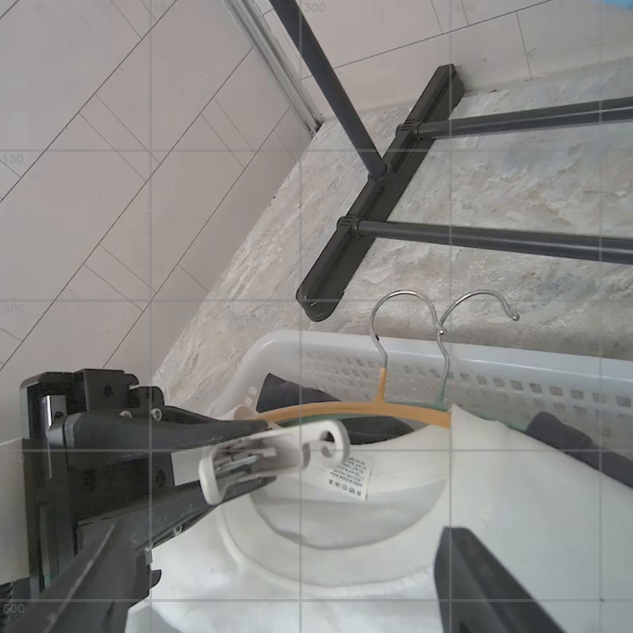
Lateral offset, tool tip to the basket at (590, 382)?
165 millimeters right.

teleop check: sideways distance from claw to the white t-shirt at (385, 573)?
53 millimeters right.

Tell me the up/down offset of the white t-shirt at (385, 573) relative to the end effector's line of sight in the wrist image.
134 millimeters down.

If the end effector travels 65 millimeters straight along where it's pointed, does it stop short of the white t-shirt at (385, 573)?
Yes.

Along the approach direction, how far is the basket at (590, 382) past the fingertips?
About 132 millimeters.

